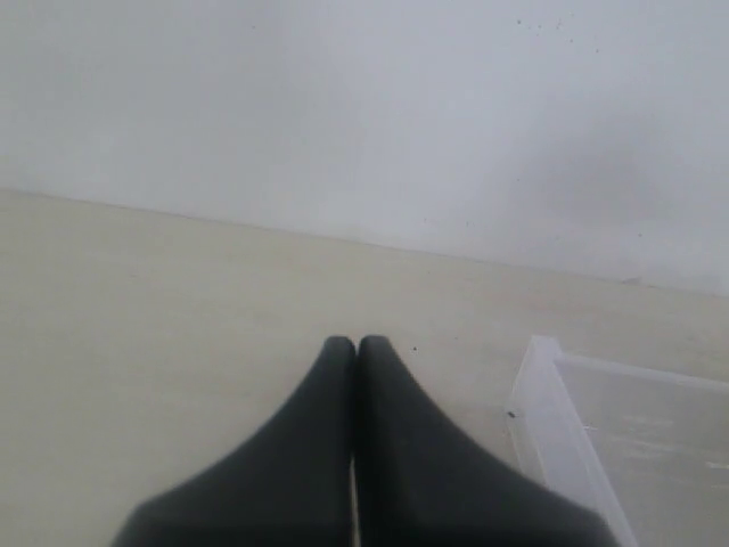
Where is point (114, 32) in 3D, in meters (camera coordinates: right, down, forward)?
(-0.227, -0.198, 0.520)

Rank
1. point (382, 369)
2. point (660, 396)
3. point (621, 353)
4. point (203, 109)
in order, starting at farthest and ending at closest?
point (203, 109), point (621, 353), point (660, 396), point (382, 369)

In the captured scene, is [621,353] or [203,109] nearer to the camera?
[621,353]

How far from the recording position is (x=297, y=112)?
1.771 feet

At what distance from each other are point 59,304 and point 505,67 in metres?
0.421

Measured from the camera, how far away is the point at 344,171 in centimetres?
56.4

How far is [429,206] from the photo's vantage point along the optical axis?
0.575m

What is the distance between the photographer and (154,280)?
476 millimetres

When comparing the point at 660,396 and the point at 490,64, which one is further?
the point at 490,64

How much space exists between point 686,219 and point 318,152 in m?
0.372

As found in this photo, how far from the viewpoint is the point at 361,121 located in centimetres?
54.0

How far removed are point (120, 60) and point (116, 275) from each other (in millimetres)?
206

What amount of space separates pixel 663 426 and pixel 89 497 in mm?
352

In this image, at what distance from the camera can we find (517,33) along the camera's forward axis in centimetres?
49.6

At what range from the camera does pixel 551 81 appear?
0.512 m

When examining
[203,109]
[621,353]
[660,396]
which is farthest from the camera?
[203,109]

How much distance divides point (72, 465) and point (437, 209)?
393 mm

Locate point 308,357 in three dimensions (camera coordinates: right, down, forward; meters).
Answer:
(-0.039, 0.079, 0.406)

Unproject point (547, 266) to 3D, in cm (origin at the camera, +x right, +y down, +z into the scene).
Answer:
(19.7, 1.9, 59.8)

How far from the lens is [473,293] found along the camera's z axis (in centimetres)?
53.0

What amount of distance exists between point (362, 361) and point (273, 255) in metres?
0.455

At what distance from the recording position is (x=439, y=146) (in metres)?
0.546
